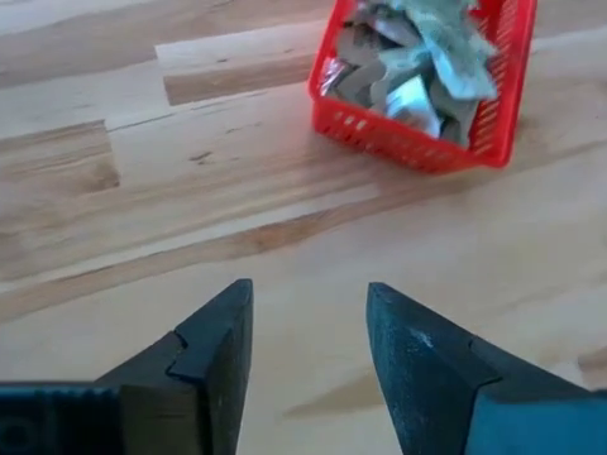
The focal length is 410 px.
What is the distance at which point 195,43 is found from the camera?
0.262 meters

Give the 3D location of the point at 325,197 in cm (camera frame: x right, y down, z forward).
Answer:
(1.3, -1.8, 25.7)

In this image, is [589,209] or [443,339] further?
[589,209]

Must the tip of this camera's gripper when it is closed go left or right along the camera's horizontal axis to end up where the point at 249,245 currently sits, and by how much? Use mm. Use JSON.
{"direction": "left", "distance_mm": 35}

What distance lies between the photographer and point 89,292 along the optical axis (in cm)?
21.4

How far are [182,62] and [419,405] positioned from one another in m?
0.248

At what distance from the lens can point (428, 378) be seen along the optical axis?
7.3cm

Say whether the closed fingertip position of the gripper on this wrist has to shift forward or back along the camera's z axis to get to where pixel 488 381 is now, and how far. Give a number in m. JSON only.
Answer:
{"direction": "back", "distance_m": 0.050}

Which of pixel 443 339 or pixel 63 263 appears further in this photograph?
pixel 63 263

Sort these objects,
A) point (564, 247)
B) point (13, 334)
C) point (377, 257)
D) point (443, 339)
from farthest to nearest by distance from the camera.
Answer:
point (564, 247) → point (377, 257) → point (13, 334) → point (443, 339)

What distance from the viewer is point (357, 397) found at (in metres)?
0.233

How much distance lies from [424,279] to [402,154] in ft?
0.256

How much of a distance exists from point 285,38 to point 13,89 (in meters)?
0.171

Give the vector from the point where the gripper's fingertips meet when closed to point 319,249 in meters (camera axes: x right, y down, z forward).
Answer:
(0.006, -0.007, 0.138)

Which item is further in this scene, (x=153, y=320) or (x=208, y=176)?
(x=208, y=176)

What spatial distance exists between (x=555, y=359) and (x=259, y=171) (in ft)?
0.721

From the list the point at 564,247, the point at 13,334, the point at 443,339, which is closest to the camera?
the point at 443,339

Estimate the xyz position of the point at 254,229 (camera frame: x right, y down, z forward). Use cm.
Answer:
(-2.9, 0.1, 24.2)

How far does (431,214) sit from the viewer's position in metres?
0.269

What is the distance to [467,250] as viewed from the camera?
10.58 inches

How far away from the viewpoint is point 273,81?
0.878 ft

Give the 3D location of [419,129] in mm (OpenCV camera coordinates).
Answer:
(61, -52, 223)

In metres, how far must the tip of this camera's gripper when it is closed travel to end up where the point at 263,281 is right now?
0.130

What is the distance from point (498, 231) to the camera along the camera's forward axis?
0.908 feet

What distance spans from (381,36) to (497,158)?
10.1 centimetres

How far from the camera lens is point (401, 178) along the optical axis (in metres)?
0.271

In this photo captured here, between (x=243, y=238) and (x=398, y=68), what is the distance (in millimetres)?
128
